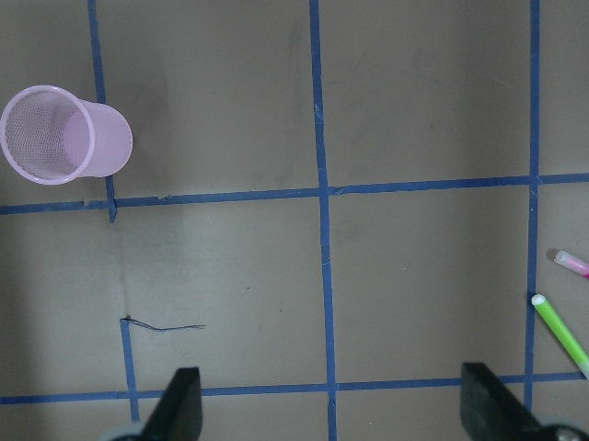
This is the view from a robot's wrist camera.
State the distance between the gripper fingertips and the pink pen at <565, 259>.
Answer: The fingertips are 44.2 centimetres from the pink pen at <565, 259>.
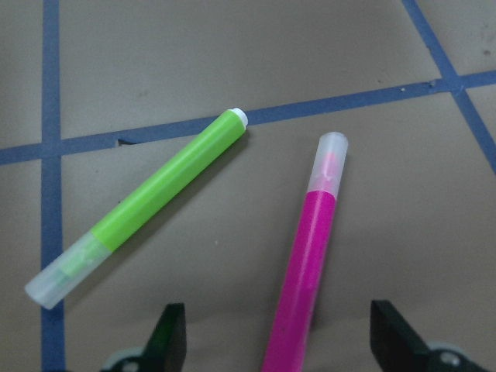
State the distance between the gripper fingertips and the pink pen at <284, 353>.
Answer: The fingertips are 1.5 centimetres from the pink pen at <284, 353>.
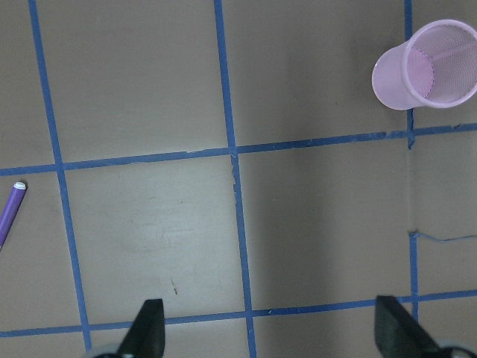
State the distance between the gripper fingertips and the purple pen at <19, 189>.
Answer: The fingertips are 44.8 centimetres from the purple pen at <19, 189>.
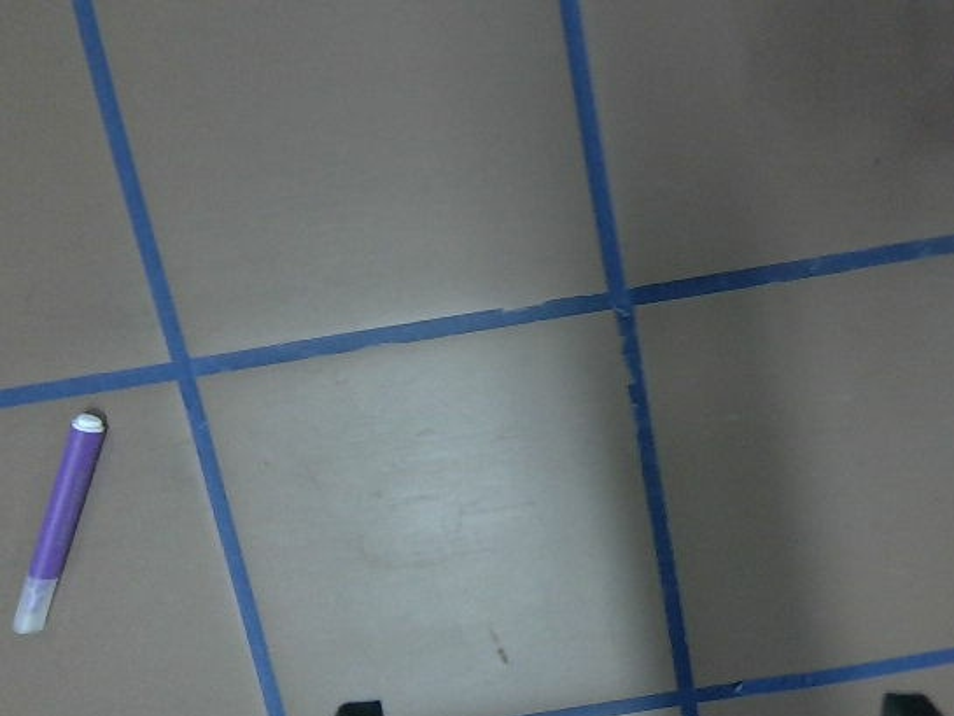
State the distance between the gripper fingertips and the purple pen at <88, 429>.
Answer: The fingertips are 34.5 centimetres from the purple pen at <88, 429>.
